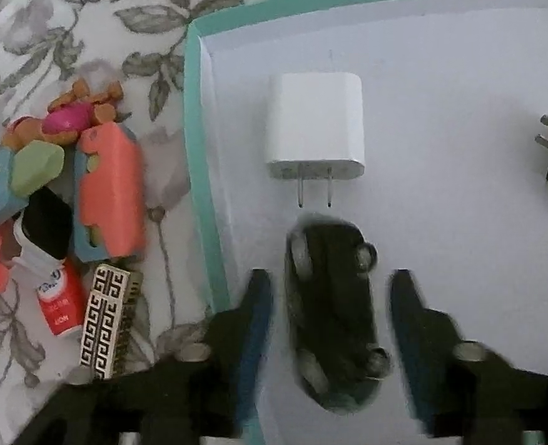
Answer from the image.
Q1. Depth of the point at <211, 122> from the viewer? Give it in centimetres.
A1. 18.8 centimetres.

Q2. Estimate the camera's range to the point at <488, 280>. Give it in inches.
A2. 6.1 inches.

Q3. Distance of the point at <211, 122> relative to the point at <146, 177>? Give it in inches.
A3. 1.8 inches.

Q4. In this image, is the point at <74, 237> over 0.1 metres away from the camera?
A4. Yes.

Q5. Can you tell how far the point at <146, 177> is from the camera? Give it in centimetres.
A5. 19.5 centimetres.

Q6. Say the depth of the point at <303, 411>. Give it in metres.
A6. 0.159 metres.

